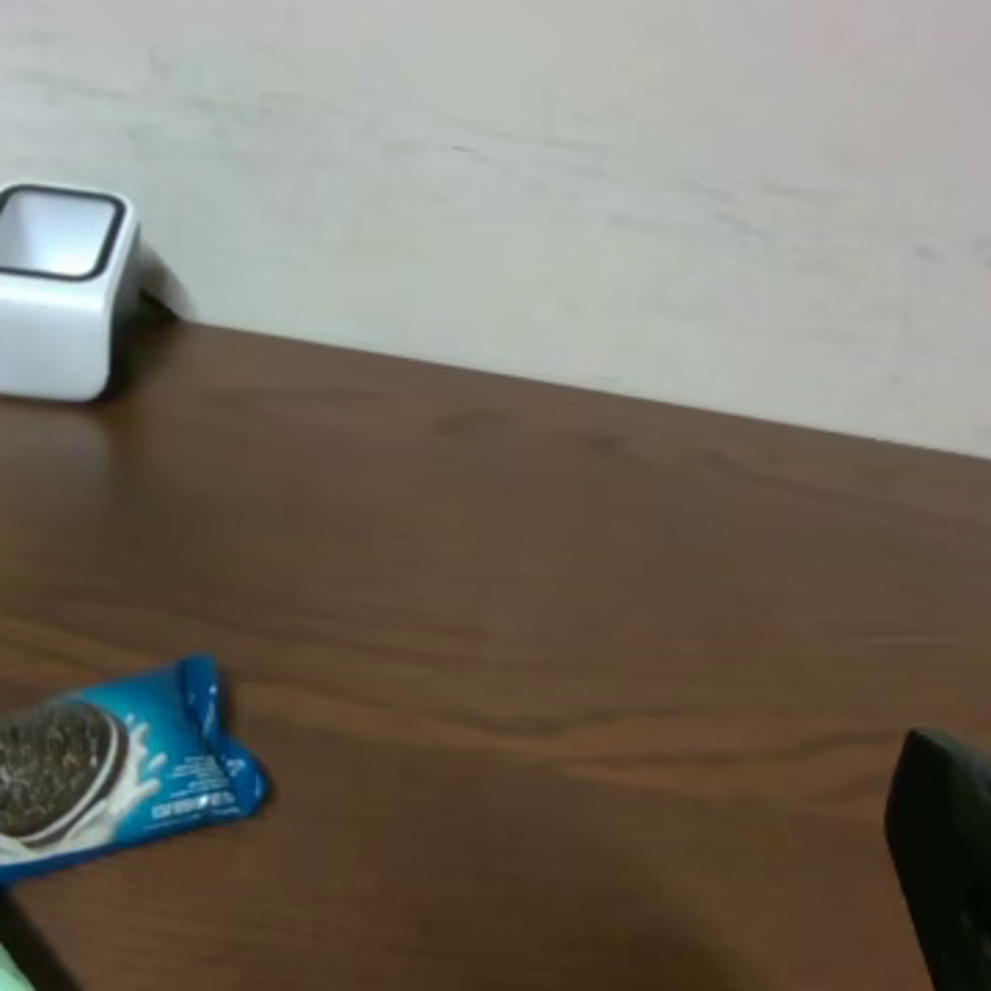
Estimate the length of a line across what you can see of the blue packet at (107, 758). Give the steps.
True size: about 4.6 cm
Edges: (88, 689), (131, 842)
Size in pixels = sqrt((131 - 88)^2 + (842 - 689)^2) = 159 px
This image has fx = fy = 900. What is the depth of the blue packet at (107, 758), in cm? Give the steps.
Depth = focal length * true size / size in pixels = 900 * 4.6 / 159 = 26.0 cm
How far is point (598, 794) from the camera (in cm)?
31.2
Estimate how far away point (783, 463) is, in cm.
56.1
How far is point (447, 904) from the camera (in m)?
0.27
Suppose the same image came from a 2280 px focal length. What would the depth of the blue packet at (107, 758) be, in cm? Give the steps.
Depth = focal length * true size / size in pixels = 2280 * 4.6 / 159 = 66.0 cm
